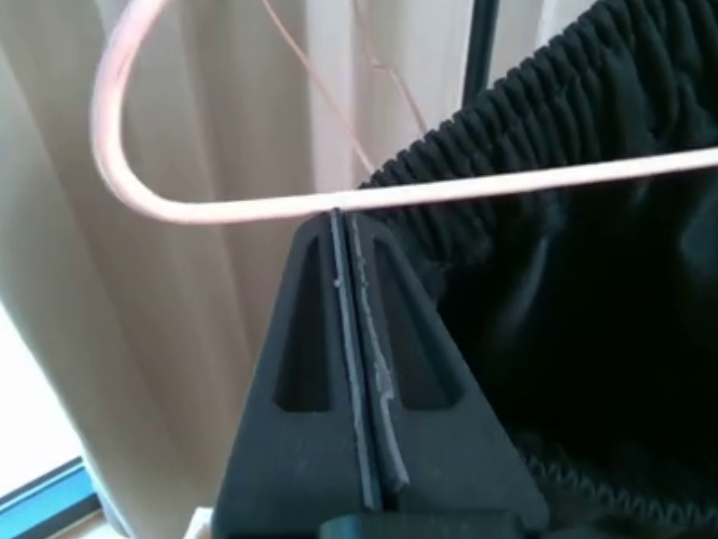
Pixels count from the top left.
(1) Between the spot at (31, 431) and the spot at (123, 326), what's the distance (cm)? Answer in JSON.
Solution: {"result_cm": 41.1}
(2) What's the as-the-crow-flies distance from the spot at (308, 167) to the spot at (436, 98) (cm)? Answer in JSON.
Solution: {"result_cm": 19.3}
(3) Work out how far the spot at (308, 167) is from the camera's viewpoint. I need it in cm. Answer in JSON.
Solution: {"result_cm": 74.2}
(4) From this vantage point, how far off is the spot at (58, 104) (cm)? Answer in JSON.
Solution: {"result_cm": 52.5}
